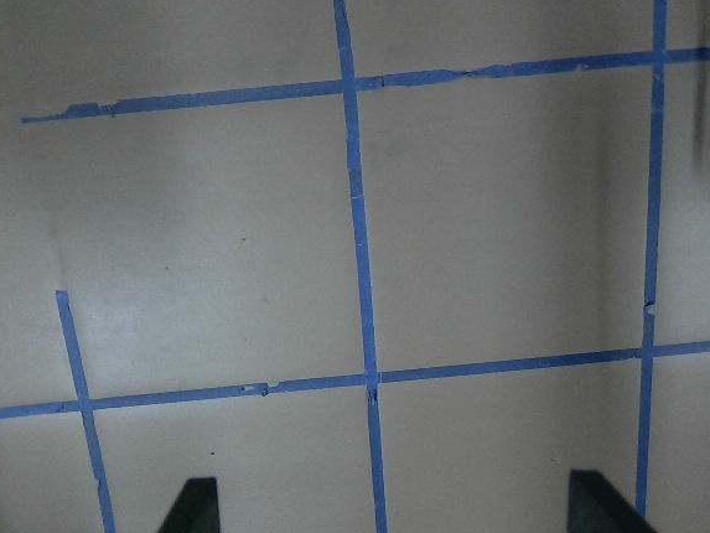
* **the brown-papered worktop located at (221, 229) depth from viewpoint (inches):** 18.0
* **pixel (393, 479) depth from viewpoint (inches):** 20.1
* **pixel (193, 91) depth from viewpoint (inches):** 17.1
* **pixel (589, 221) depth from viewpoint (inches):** 18.4
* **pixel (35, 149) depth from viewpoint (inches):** 17.3
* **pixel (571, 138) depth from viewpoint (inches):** 17.8
